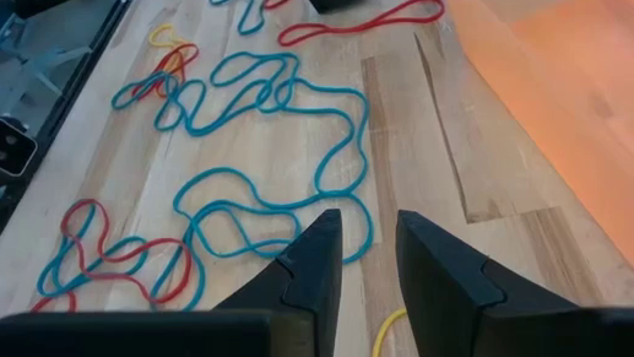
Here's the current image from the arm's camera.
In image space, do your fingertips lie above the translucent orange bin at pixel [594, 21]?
No.
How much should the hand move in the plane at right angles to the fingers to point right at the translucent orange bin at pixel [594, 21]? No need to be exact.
Right: 151 millimeters, then up: 51 millimeters.
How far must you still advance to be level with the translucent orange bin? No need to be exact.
169 millimeters.
